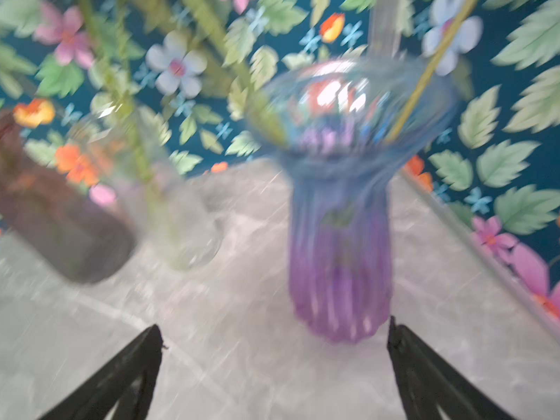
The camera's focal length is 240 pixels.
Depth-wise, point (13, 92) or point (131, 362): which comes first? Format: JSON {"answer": "point (131, 362)"}
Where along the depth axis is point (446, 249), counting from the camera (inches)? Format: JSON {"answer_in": 11.4}
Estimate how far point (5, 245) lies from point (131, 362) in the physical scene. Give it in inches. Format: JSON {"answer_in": 23.9}
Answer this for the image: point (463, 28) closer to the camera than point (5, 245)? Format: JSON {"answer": true}
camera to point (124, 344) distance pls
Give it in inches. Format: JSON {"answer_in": 11.0}
